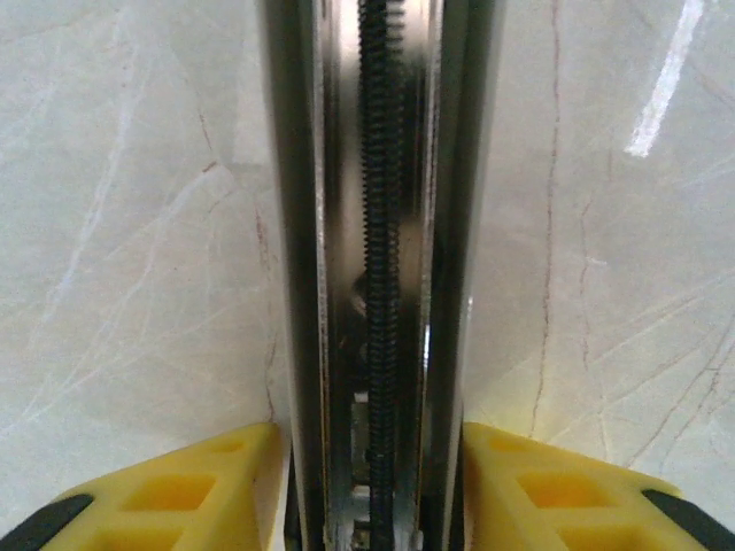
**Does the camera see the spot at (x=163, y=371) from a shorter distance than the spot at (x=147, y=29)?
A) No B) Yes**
A

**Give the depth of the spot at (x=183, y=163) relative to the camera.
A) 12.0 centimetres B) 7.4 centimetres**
B

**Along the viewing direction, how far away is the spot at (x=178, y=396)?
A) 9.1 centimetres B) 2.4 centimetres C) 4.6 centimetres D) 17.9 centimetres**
A

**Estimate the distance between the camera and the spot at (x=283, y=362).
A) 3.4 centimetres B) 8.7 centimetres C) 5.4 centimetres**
B

